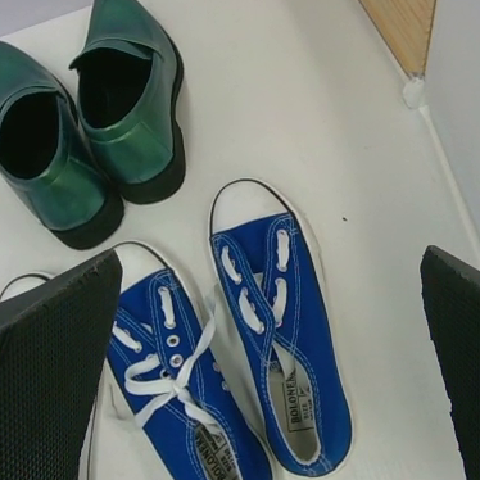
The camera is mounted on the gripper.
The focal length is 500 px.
Prompt: Suppose a camera move to centre the blue canvas sneaker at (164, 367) is too small. Which side of centre will the blue canvas sneaker still be on, right or left?
a: left
b: right
Response: a

Prompt: In a Ken Burns effect going from the blue canvas sneaker to the shoe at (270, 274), does the view drift right or left?
a: right
b: left
Response: a

Prompt: If paint floods the photo upward from the bottom, does the blue canvas sneaker stay clear of it longer than the shoe?
a: yes
b: no
Response: b

